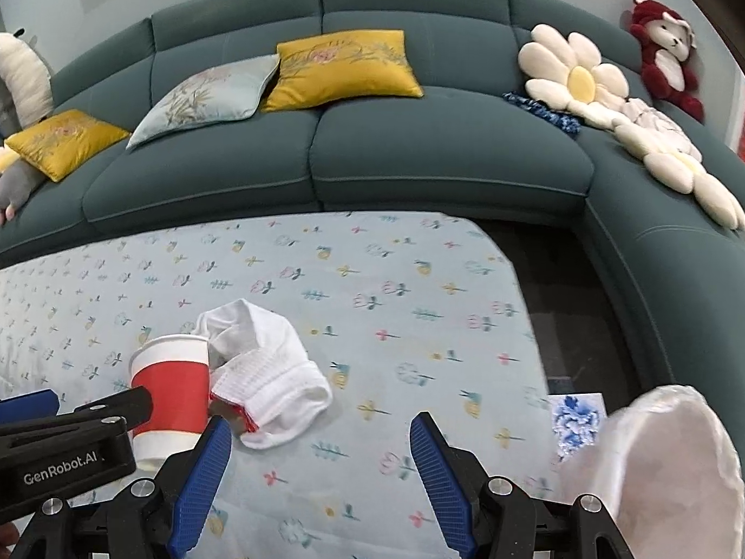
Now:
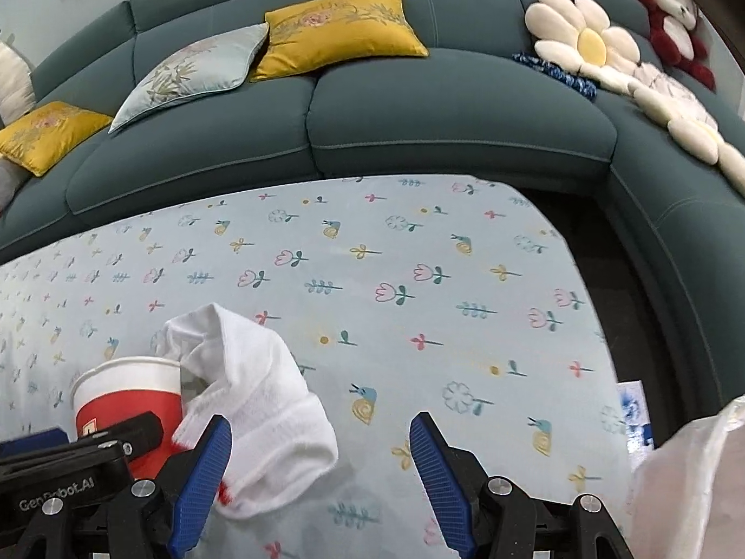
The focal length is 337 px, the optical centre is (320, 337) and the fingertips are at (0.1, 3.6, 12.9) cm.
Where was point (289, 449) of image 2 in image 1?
[298, 393]
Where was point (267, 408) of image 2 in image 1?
[281, 367]
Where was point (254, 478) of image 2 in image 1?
[272, 415]
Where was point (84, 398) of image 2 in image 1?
[138, 367]
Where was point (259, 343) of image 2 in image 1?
[276, 323]
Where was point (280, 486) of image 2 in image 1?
[291, 422]
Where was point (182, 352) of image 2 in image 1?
[211, 335]
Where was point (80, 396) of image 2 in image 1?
[135, 365]
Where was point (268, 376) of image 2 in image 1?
[282, 346]
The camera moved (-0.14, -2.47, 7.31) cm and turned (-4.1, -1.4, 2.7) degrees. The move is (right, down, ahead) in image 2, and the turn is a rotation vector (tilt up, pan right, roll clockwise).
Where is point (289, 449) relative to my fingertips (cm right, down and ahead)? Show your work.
In image 1: (298, 393)
Lens distortion: small
Corrected for the turn = (298, 393) rotated by (4.1, 1.4, -2.7) degrees = (308, 369)
Shift in y = 369 - 449 = -80 px
Pixels from centre = 369 - 337 = 32 px
Depth = (focal length × move down - pixels from centre × move ahead) / shift = (337 × (-2.47) - 32 × 7.31) / (-80) = (-832.39 - 233.92) / (-80) = -1066.31 / (-80) = 13.3 cm
Right of the camera ≈ -1.3 cm
Down from the camera ≈ 4.6 cm
From the fingertips = (right, down, depth) - fingertips = (-1.3, 4.6, 13.3) - (0.1, 3.6, 12.9) = (-1.4, 1.0, 0.4) cm
If I closed now, would that point be between the fingertips? maybe
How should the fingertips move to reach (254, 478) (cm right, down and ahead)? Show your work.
In image 1: (272, 415)
Lens distortion: too large to triangulate
Depth ≈ 14.2 cm
Right of the camera ≈ -3.0 cm
Down from the camera ≈ 6.4 cm
From the fingertips = (right, down, depth) - fingertips = (-3.0, 6.4, 14.2) - (0.1, 3.6, 12.9) = (-3.1, 2.8, 1.3) cm
If I closed now, would that point be between the fingertips? no
